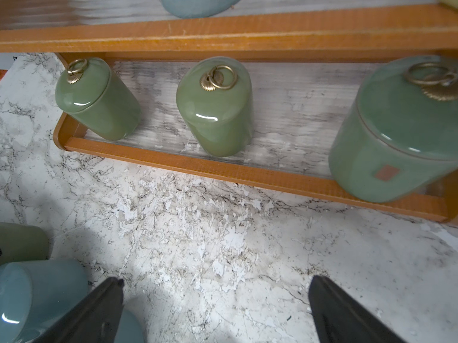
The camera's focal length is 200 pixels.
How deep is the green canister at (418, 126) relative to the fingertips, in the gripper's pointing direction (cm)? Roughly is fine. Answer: 6 centimeters
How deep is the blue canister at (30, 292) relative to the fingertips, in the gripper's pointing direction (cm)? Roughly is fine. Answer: 6 centimeters
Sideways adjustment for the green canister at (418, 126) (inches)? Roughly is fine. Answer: right: 5 inches
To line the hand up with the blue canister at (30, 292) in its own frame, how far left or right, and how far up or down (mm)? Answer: left: 178 millimeters / down: 94 millimeters
